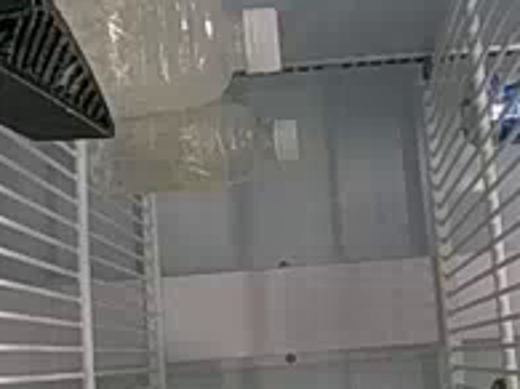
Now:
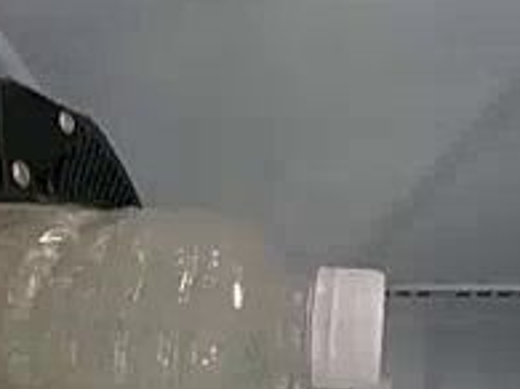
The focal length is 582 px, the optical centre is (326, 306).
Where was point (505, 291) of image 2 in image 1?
[376, 61]
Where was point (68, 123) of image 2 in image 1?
out of view
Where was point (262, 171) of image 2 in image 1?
out of view
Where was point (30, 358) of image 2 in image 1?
[127, 102]
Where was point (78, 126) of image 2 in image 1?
out of view
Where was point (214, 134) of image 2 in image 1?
out of view
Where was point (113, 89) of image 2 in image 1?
out of view
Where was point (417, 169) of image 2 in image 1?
out of view
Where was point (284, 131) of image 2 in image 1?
out of view
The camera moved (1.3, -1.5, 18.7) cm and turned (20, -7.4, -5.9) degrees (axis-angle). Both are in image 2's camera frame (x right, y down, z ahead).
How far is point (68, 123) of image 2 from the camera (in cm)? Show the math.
In image 1: out of view, so can't triangulate
Depth ≈ 14.7 cm
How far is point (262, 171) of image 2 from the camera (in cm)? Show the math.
In image 1: out of view, so can't triangulate
Depth ≈ 30.1 cm
